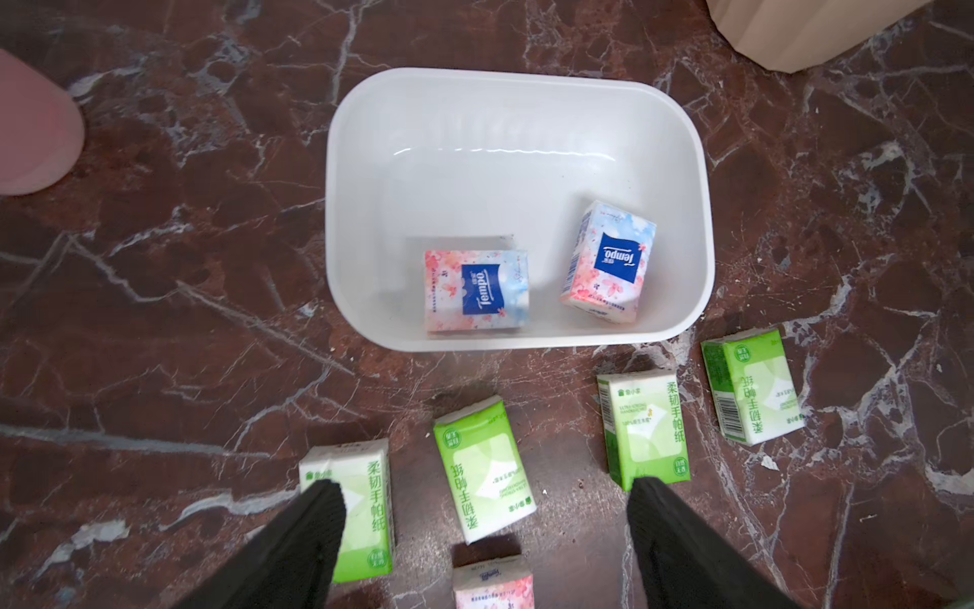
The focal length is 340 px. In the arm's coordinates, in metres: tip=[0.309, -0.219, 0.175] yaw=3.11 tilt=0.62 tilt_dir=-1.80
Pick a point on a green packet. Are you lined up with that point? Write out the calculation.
Green packet: pixel (475, 436)
Spot straight below the gripper: (456, 409)
Gap right in the picture ≈ 0.011 m
Gap up in the picture ≈ -0.016 m
Picture right, in the arm's axes = (cos(yaw), sin(yaw)) = (cos(3.11), sin(3.11)) = (-1.000, 0.032)
Picture up, in the arm's axes = (-sin(yaw), cos(yaw)) = (-0.032, -1.000)
Move = gap right * picture right + gap up * picture up = 0.011 * (-1.000, 0.032) + (-0.016) * (-0.032, -1.000) = (-0.010, 0.016) m
New position = tip + move = (0.309, -0.219) + (-0.010, 0.016) = (0.299, -0.203) m
Length of the move = sqrt((-0.010)^2 + 0.016^2) = 0.019 m
Lined up (within 0.02 m)? 0.019 < 0.02, so yes
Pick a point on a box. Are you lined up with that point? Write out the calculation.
Box: pixel (640, 396)
Spot straight below the gripper: (456, 409)
Gap right in the picture ≈ 0.132 m
Gap up in the picture ≈ 0.006 m
Picture right, in the arm's axes = (cos(yaw), sin(yaw)) = (cos(3.11), sin(3.11)) = (-1.000, 0.032)
Picture up, in the arm's axes = (-sin(yaw), cos(yaw)) = (-0.032, -1.000)
Move = gap right * picture right + gap up * picture up = 0.132 * (-1.000, 0.032) + 0.006 * (-0.032, -1.000) = (-0.132, -0.002) m
New position = tip + move = (0.309, -0.219) + (-0.132, -0.002) = (0.177, -0.221) m
Length of the move = sqrt((-0.132)^2 + (-0.002)^2) = 0.132 m
Lined up (within 0.02 m)? 0.132 >= 0.02, so no
